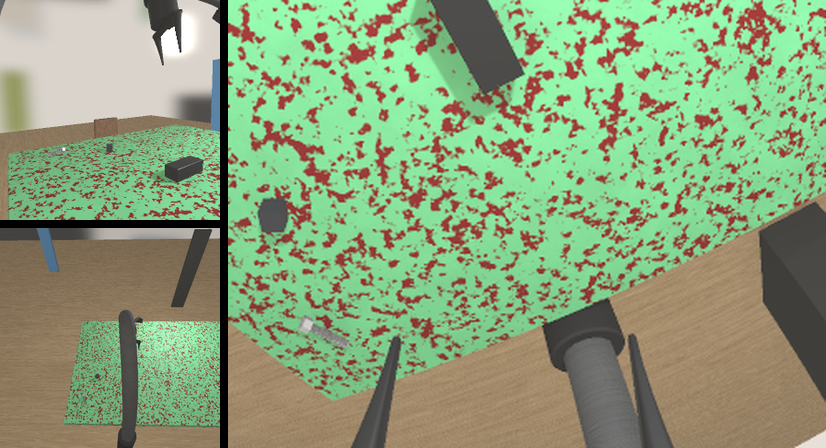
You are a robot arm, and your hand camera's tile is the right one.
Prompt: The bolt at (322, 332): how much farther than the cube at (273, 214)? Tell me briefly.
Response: The bolt at (322, 332) sits deeper in the scene than the cube at (273, 214), by 10.9 cm.

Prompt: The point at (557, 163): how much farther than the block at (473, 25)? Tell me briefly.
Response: The point at (557, 163) sits deeper in the scene than the block at (473, 25), by 11.0 cm.

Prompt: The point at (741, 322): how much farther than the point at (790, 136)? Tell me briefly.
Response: The point at (741, 322) sits deeper in the scene than the point at (790, 136), by 153.2 cm.

